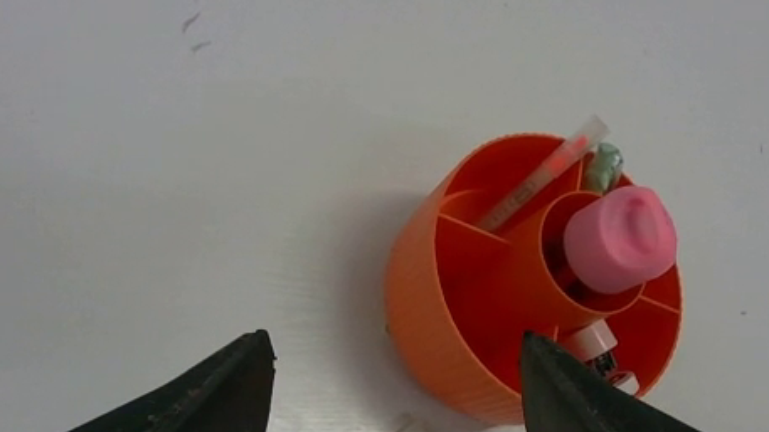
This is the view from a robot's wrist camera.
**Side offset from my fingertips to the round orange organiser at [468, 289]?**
right 3.2cm

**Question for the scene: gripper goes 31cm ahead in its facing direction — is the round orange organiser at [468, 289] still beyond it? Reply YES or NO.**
NO

